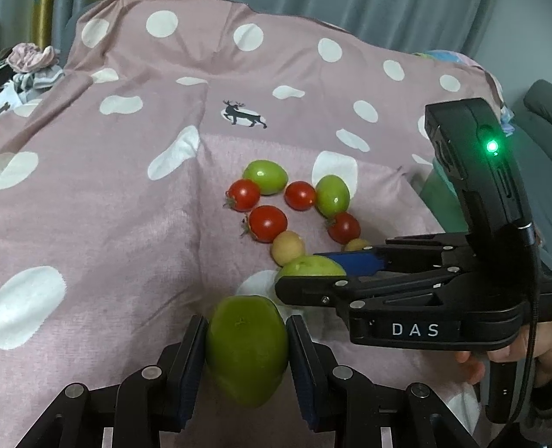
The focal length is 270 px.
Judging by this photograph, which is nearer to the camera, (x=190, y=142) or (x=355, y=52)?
(x=190, y=142)

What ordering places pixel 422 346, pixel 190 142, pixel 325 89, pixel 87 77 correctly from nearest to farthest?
pixel 422 346
pixel 190 142
pixel 87 77
pixel 325 89

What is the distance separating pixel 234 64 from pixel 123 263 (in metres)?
0.516

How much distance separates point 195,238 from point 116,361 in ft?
0.292

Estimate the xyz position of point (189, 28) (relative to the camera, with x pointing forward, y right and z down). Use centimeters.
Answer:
(43.0, -16.5, -42.3)

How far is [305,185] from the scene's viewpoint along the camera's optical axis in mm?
253

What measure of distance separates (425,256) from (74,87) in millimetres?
520

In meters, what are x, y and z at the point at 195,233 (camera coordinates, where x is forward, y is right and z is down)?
(0.164, -0.051, 0.005)

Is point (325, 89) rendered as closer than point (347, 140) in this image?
No

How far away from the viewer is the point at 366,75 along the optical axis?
58.3 cm

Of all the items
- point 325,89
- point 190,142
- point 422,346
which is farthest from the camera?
point 325,89

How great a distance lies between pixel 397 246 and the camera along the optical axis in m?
0.175

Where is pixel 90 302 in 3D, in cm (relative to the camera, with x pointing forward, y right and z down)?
(11.3, -9.9, 4.0)

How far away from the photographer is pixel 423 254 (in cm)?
15.8

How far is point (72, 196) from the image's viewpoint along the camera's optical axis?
7.21 inches

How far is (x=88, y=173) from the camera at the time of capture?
0.208 metres

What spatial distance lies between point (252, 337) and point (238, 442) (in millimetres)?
66

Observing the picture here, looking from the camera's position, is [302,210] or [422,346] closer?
[422,346]

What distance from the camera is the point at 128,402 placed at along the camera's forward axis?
0.053m

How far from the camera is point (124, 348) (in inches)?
4.08

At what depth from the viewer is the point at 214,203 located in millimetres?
223

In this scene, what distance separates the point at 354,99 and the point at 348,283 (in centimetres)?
57.9

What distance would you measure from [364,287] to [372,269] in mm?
64
